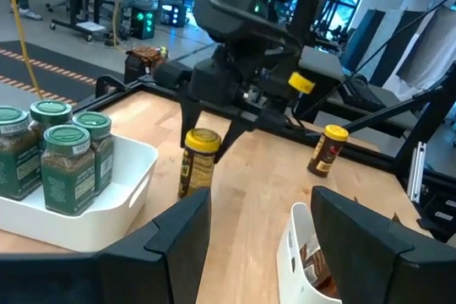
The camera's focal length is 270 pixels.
Question: How far must the end effector move forward until its tips are level with the small brown packet at 313,262?
Answer: 0.146m

Question: Lateral shift needed to align the end effector with the yellow-lidded jar at 203,139?
Answer: 0.053m left

Question: Along the approach axis only, how far from the fingertips to the yellow-lidded jar at 203,139?
Answer: 0.251m

Question: Compute the x-y correction (tool frame, no approach) needed to point the gripper at the small brown packet at 313,262.
Answer: 0.077m right, 0.159m down

